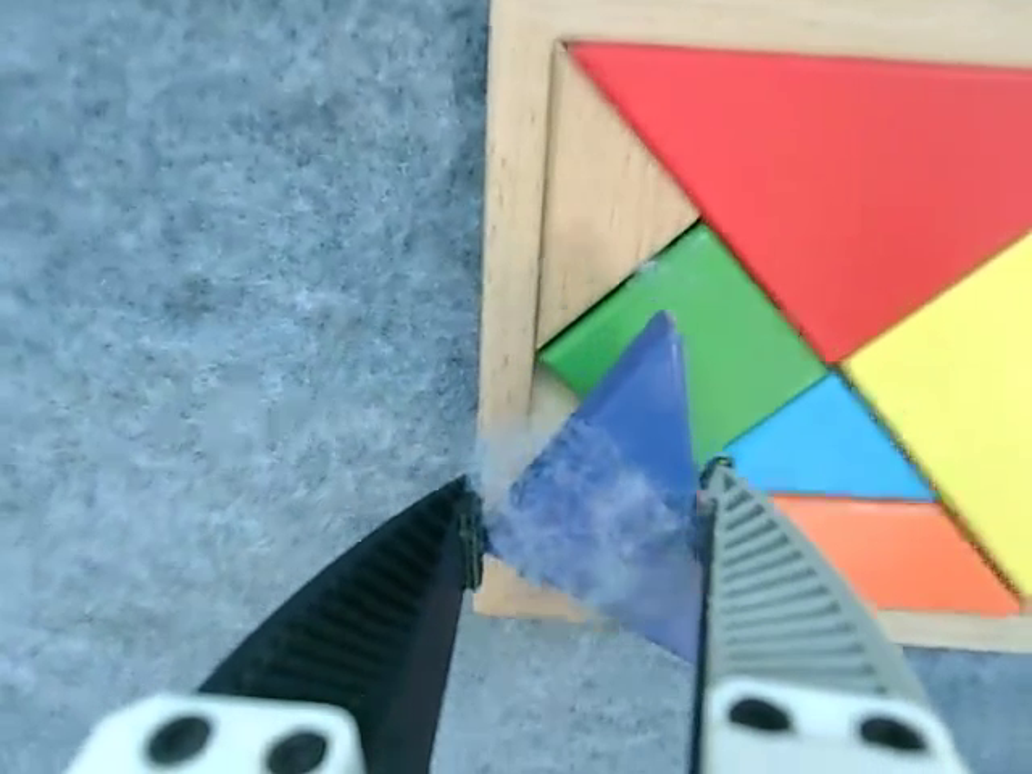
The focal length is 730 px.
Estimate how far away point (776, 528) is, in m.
0.105
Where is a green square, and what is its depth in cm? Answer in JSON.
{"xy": [750, 363], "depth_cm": 12.5}
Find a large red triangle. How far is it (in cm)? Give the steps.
Pixel: (861, 181)
Edges: (790, 318), (807, 56)
Span in pixels = √((807 − 790)² + (318 − 56)²) = 263 px
Actual span ≈ 4.0 cm
Distance from the camera = focal length × actual span ÷ span in pixels = 730 × 4.0 ÷ 263 = 11.1 cm
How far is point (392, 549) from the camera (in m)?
0.107
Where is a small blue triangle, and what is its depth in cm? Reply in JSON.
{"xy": [823, 444], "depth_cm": 13.0}
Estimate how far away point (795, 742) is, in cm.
7.1
